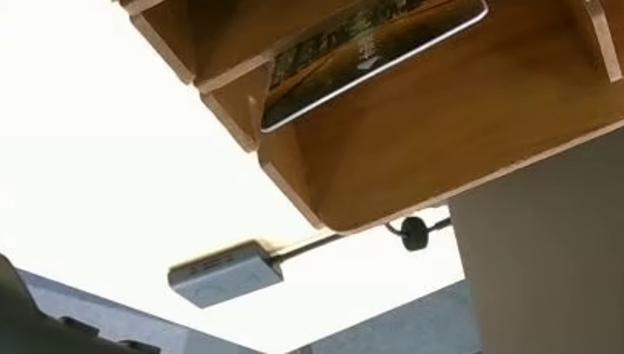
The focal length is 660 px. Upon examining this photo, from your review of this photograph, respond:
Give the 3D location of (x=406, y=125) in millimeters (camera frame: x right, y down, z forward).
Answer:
(28, -15, 195)

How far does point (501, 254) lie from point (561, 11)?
5.72 inches

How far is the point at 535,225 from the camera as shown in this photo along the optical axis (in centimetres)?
30.6

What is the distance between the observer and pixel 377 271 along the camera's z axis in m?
0.498

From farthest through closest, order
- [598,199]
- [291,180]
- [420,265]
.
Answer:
[420,265] → [598,199] → [291,180]

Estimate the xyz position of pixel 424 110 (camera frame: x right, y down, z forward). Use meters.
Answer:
(0.034, -0.020, 0.195)

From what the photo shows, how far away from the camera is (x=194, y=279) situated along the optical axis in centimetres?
43.5

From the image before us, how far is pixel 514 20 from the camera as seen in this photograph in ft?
0.637

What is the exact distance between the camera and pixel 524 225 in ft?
1.015

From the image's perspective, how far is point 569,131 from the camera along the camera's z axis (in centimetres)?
16.9

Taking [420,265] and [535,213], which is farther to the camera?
[420,265]

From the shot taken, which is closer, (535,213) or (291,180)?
(291,180)

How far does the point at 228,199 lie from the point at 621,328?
0.230m

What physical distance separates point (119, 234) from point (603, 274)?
0.901 feet

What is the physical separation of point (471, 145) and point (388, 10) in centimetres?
5.4

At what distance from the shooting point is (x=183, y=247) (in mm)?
429

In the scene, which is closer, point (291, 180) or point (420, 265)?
point (291, 180)

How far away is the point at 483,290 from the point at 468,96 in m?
0.136

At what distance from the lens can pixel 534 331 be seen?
0.270 m

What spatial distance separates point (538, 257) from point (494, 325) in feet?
0.128

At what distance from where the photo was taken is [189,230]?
415mm

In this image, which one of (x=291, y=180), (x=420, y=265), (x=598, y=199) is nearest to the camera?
(x=291, y=180)

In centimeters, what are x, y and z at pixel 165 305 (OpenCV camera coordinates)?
(-10.4, 9.4, 49.5)
